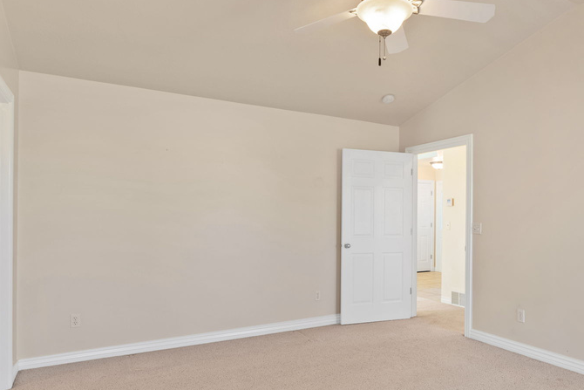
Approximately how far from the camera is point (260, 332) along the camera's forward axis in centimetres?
462

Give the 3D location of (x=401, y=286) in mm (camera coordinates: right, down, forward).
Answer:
(1349, 1123, 5146)

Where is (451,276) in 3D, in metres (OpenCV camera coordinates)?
(2.35, 1.20, 6.11)

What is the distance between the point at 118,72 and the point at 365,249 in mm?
3041

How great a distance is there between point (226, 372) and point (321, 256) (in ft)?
5.99

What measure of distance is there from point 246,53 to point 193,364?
8.84ft

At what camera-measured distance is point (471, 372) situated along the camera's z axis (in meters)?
3.32

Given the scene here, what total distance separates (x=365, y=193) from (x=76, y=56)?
120 inches

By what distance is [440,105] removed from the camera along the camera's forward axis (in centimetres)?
478

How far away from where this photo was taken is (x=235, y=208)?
4.58m

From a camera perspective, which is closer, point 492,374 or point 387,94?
point 492,374

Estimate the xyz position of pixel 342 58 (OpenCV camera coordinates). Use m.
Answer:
(0.47, -1.24, 4.01)

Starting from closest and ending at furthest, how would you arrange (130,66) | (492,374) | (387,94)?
1. (492,374)
2. (130,66)
3. (387,94)

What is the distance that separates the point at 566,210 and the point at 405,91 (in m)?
2.04

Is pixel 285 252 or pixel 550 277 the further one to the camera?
pixel 285 252

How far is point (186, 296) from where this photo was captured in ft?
14.2

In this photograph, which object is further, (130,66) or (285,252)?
(285,252)

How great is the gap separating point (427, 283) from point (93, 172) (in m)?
6.14

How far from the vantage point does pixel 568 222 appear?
339 cm

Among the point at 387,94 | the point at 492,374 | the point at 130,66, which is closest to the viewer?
the point at 492,374

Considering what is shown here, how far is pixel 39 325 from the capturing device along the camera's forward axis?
3.87 meters

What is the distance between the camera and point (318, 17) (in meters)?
3.37

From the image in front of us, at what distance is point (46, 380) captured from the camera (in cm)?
355
